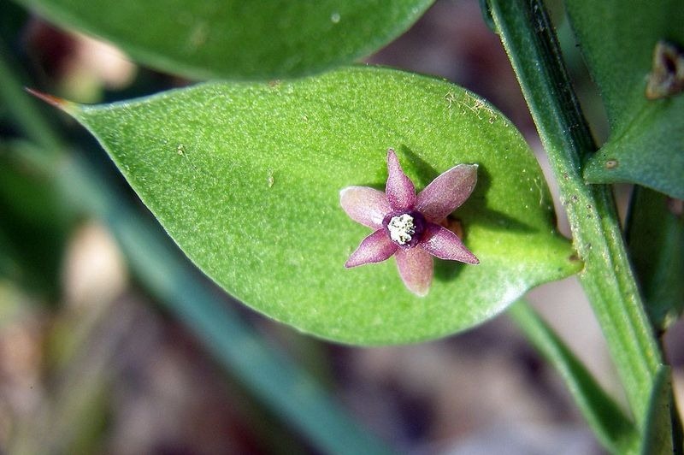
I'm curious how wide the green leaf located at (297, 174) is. About 1.2 cm, judging by the image.
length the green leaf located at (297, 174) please My estimate is 2.5 cm.
